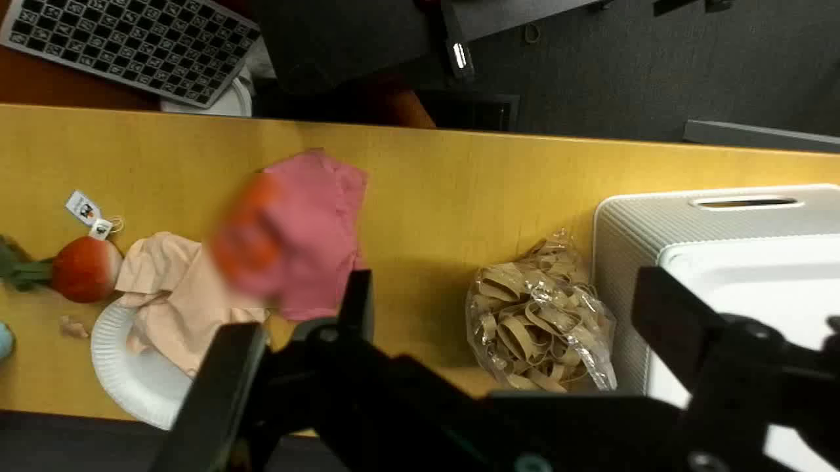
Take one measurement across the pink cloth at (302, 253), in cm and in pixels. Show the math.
Physical span: about 20.7 cm
Opposite edges: (283, 315), (332, 159)
Span in the image = sqrt((332 - 283)^2 + (315 - 159)^2) = 164 px
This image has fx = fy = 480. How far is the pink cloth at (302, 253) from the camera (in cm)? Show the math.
Distance = focal length * physical span / span in the image = 480 * 20.7 / 164 = 60.6 cm
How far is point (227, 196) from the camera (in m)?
0.612
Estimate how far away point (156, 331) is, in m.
0.583
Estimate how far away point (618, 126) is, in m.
1.328
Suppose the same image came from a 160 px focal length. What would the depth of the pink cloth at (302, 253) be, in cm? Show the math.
Distance = focal length * physical span / span in the image = 160 * 20.7 / 164 = 20.2 cm
